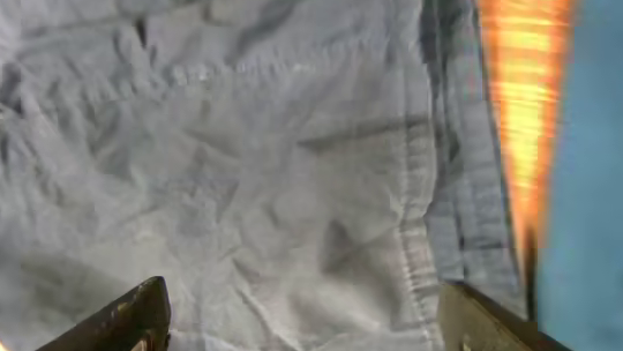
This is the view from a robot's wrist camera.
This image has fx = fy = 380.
Identify whether the cloth located at 612,292 is left or right of the gripper in the image.
right
camera to the cloth located at 612,292 distance pls
Answer in mm. Just the number.
146
